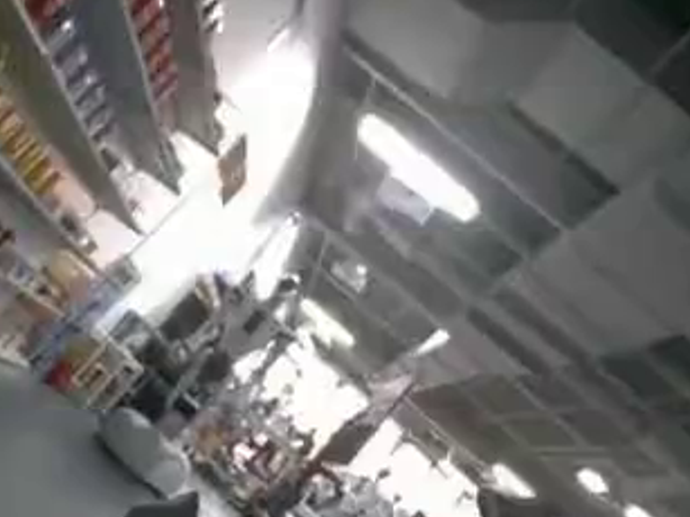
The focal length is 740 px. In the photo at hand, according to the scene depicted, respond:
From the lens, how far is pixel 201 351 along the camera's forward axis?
14.690 ft

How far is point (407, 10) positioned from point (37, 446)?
3.907 metres

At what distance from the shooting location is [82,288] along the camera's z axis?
4045 mm

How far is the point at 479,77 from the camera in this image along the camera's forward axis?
211.96 inches

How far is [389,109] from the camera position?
6.697 meters

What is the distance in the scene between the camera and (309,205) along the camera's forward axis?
945.3 cm

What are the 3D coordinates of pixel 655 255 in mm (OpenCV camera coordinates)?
(2066, -12, 5007)

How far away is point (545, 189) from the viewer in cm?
582.8

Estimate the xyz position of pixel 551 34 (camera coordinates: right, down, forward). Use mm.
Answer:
(1277, -1374, 4756)

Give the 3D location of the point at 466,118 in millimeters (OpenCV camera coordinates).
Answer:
(955, -1099, 6010)

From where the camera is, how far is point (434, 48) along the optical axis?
213.43 inches

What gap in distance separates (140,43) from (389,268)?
673.0 centimetres

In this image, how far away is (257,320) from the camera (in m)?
4.530

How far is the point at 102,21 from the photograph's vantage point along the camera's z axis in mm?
2559
